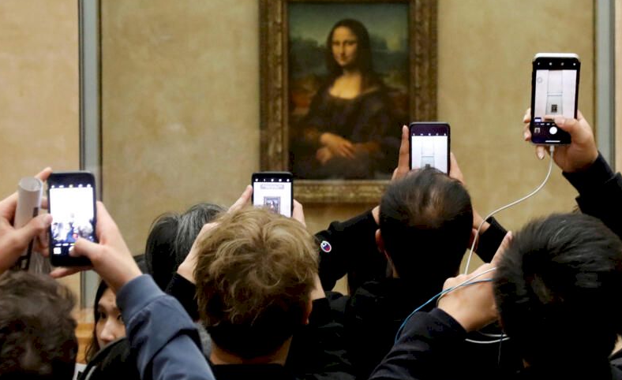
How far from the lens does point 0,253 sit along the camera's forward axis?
2325mm

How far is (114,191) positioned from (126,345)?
6.94m

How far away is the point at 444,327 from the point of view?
2.12 m

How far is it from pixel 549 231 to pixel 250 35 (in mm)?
7170

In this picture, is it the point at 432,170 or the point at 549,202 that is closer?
the point at 432,170

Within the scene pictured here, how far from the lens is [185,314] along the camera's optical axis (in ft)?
6.75

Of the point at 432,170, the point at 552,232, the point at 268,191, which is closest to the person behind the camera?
the point at 552,232

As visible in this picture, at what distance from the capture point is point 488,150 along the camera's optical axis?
9.05 meters

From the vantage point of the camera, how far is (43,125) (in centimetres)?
877

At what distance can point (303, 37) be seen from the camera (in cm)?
890

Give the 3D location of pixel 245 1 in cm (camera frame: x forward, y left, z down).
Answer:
(899, 54, -156)

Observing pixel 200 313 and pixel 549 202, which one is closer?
pixel 200 313

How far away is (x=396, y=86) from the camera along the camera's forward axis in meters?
8.91

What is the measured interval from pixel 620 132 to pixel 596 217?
695cm

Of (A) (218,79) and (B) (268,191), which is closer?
(B) (268,191)

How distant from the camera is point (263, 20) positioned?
29.2 ft

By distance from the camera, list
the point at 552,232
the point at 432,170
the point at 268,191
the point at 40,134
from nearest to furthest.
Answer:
1. the point at 552,232
2. the point at 432,170
3. the point at 268,191
4. the point at 40,134

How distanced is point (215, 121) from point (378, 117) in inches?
53.7

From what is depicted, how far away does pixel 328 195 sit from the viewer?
352 inches

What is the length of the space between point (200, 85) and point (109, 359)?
6948mm

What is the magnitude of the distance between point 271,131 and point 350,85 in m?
0.75

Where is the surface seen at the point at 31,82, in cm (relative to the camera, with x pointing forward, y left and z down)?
(875, 226, -87)

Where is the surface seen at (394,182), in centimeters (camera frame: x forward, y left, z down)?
(292, -23, -2)
